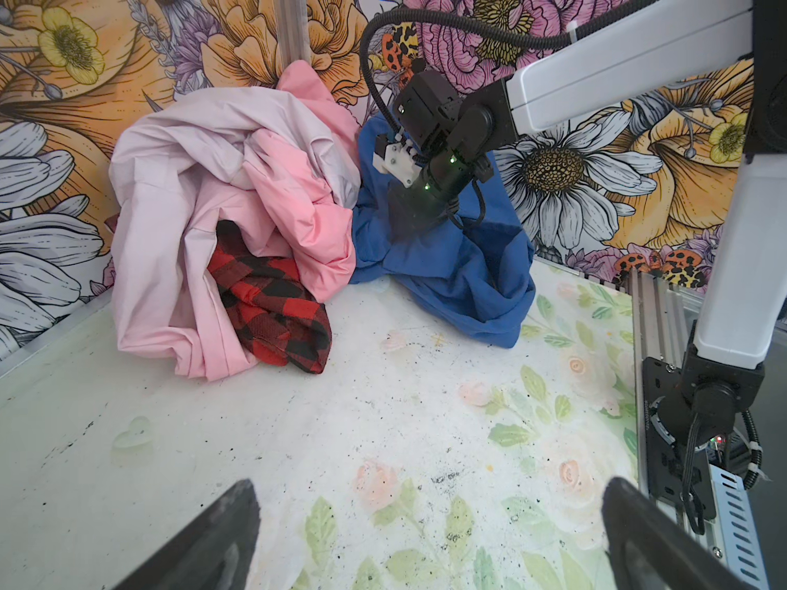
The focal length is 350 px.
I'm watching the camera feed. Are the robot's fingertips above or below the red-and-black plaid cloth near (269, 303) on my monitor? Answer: Below.
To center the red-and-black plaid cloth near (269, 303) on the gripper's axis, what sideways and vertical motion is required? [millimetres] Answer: 200 millimetres to the left; 111 millimetres down.
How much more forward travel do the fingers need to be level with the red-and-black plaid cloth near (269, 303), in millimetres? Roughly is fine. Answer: 334 millimetres.
